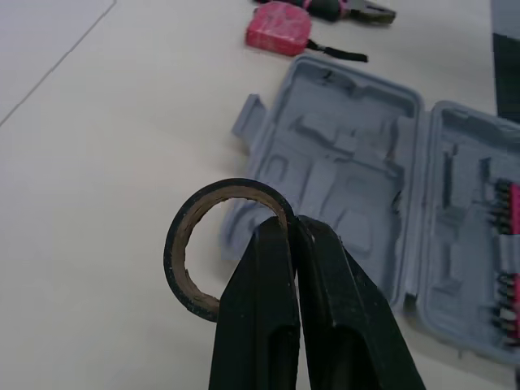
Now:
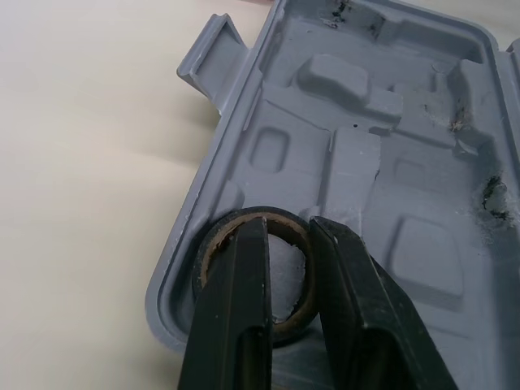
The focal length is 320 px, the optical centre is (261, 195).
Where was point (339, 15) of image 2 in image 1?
[327, 77]
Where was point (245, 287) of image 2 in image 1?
on the gripper
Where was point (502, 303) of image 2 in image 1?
[389, 256]
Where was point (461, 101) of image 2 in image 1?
[394, 142]
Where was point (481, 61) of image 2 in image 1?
[412, 116]
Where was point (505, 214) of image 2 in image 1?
[398, 212]
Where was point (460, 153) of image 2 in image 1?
[388, 175]
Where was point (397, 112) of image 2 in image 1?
[352, 149]
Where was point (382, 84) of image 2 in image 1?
[347, 130]
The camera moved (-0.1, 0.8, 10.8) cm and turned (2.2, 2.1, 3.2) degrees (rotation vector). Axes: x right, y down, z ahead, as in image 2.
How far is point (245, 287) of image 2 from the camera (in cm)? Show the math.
In image 1: it moves with the camera, so can't triangulate
Depth by eye ≈ 6.5 cm
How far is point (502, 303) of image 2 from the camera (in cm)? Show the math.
In image 1: (389, 256)
Lens distortion: small
Without the rotation = (389, 256) rotated by (-2.2, -2.1, -3.2) degrees = (380, 261)
Shift in x = 380 - 502 = -122 px
Pixels from centre = 380 - 261 = 119 px
Depth = (focal length × move right - pixels from centre × move ahead) / shift = (320 × (-0.1) - 119 × 10.8) / (-122) = (-32 - 1285.2) / (-122) = -1317.2 / (-122) = 10.8 cm
